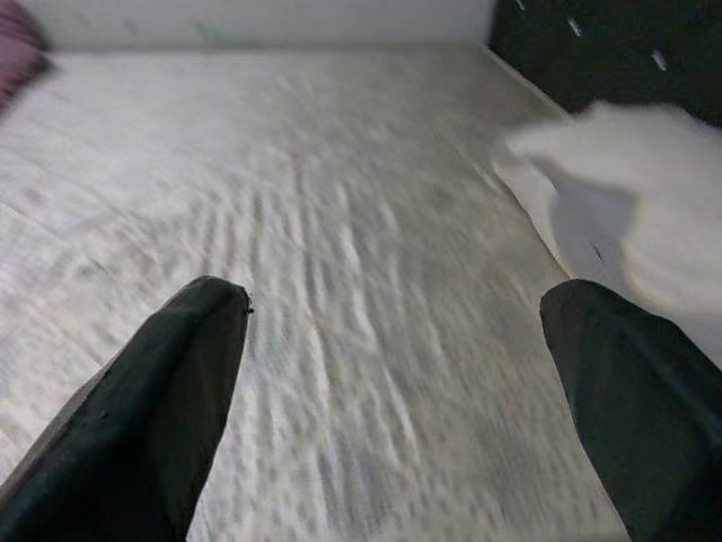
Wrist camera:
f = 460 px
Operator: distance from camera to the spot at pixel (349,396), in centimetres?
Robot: Depth: 47.6 cm.
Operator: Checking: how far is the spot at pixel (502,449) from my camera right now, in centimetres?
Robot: Close to 44.1 cm.
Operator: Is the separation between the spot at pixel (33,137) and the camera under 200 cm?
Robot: Yes.
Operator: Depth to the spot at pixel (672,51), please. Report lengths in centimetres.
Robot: It's 76.6 cm away.
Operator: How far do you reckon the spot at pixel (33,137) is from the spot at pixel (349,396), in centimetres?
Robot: It's about 81.3 cm.
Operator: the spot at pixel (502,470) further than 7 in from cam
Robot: Yes.
